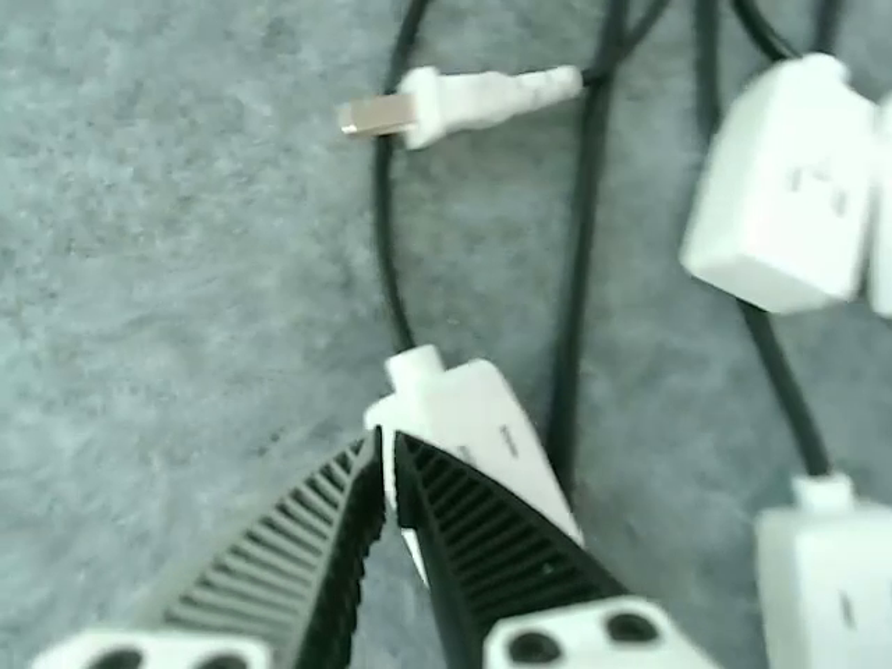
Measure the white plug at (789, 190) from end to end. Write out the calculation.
Real size ≈ 6.0 cm
Endpoints: (759, 305), (826, 56)
Apparent size = √((826 - 759)² + (305 - 56)²) = 258 px
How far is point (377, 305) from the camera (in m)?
0.15
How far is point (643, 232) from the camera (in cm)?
15.6
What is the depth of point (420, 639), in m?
0.15
